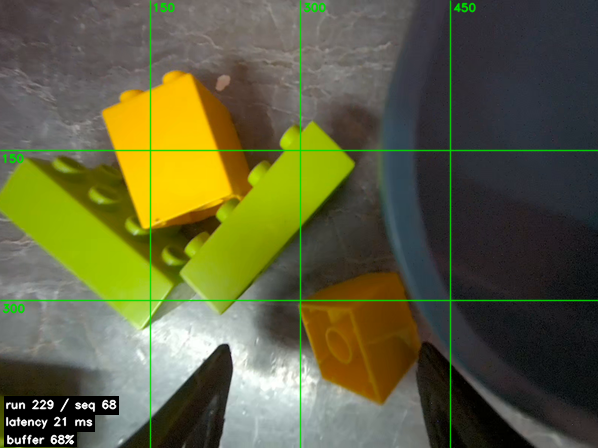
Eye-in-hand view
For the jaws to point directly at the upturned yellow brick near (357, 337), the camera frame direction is up.
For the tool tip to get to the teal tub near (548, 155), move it 9.5 cm to the right, 6.2 cm up and 4.1 cm forward.
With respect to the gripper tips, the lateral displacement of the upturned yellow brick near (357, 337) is 1.3 cm to the right.
